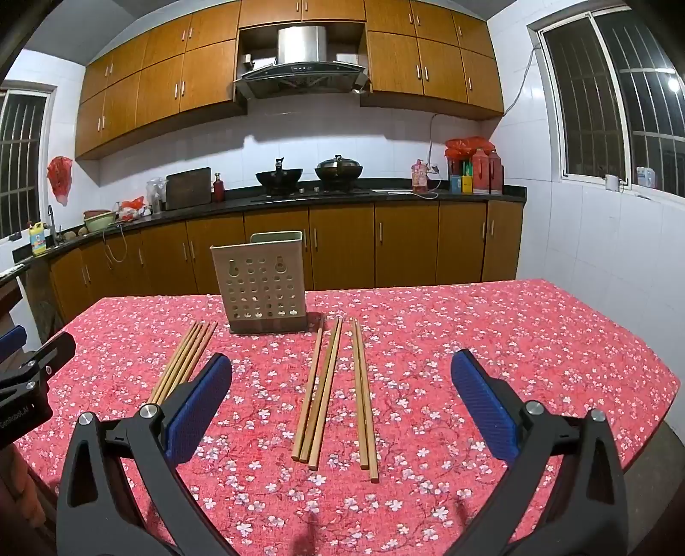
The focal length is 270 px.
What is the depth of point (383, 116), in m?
1.788
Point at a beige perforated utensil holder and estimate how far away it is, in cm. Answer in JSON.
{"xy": [260, 275], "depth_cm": 36.0}
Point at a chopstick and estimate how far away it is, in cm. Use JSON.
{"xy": [315, 454], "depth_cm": 19.0}
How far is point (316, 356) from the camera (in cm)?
32.7
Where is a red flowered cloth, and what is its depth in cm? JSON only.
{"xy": [531, 335], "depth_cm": 33.8}
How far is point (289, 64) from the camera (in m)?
1.204
